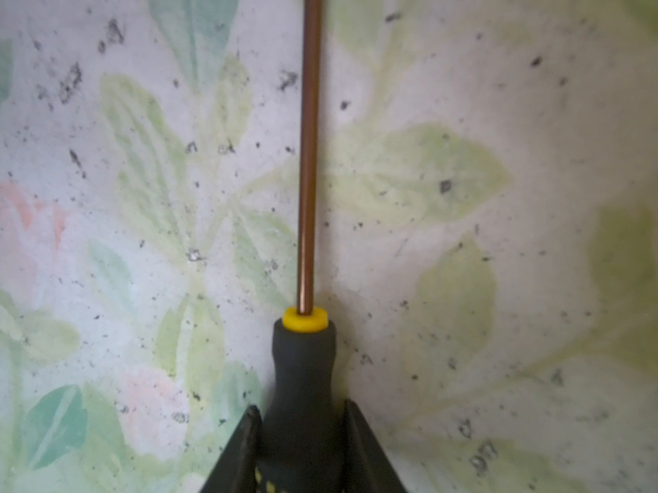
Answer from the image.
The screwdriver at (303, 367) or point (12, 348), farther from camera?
Point (12, 348)
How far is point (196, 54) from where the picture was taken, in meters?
Approx. 0.080 m
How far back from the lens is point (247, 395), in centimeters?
Approx. 9.9 cm
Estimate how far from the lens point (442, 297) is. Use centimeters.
Approx. 8.8 cm
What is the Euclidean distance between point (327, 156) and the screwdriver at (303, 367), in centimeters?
Approx. 5.8 cm
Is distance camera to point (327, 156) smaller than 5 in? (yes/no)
Yes
